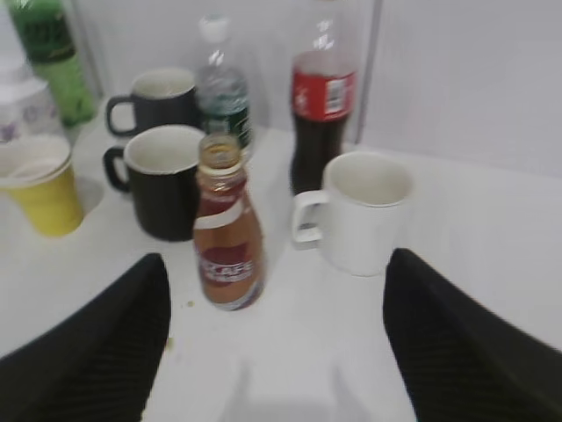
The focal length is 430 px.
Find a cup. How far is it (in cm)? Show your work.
Position in the image: (365, 192)
Edge pixels: (331, 263), (367, 152)
Size in the image = sqrt((367 - 331)^2 + (263 - 152)^2) = 117 px
Actual size: about 10.3 cm
Distance from the camera = focal length * actual size / size in the image = 430 * 10.3 / 117 = 37.9 cm
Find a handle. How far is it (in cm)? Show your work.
Position in the image: (114, 154)
Edge pixels: (112, 148), (119, 190)
Size in the image = sqrt((119 - 112)^2 + (190 - 148)^2) = 43 px
Actual size: about 4.5 cm
Distance from the camera = focal length * actual size / size in the image = 430 * 4.5 / 43 = 45.0 cm
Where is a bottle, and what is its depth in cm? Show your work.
Position in the image: (226, 230)
Edge pixels: (195, 224), (258, 219)
Size in the image = sqrt((258 - 195)^2 + (224 - 219)^2) = 63 px
Actual size: about 4.4 cm
Distance from the camera = focal length * actual size / size in the image = 430 * 4.4 / 63 = 30.0 cm
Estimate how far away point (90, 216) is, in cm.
43.0
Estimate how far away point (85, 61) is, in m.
0.633
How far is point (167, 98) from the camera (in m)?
0.461
